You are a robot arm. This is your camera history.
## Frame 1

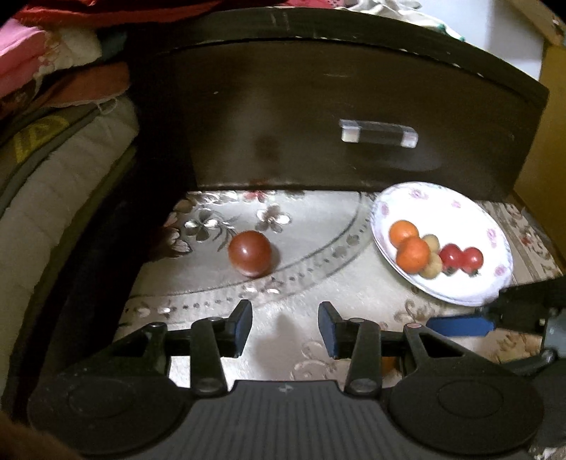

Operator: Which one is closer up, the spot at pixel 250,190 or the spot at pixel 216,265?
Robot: The spot at pixel 216,265
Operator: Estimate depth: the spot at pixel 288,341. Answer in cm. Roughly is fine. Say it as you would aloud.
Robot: Twenty centimetres
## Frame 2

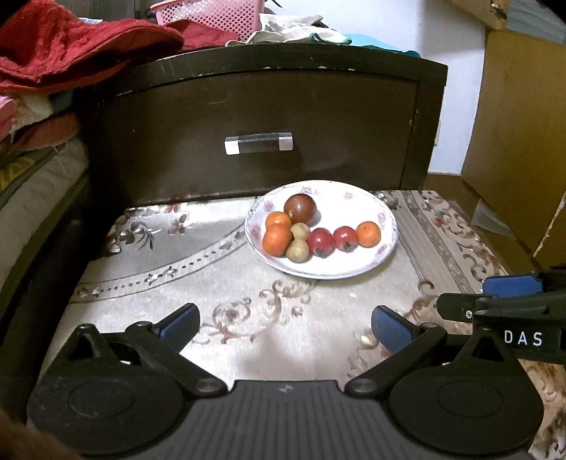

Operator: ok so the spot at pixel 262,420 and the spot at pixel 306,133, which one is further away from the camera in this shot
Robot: The spot at pixel 306,133
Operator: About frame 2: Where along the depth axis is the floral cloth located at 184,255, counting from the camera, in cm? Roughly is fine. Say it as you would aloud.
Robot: Thirty-one centimetres
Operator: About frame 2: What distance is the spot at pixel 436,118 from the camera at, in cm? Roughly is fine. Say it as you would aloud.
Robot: Thirty-one centimetres
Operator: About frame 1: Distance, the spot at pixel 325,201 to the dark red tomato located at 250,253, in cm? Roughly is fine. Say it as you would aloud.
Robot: Fourteen centimetres
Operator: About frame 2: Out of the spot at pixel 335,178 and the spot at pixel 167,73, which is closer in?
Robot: The spot at pixel 167,73
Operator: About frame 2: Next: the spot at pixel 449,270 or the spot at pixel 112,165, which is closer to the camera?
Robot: The spot at pixel 449,270
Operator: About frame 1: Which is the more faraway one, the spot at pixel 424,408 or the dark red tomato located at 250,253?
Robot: The dark red tomato located at 250,253
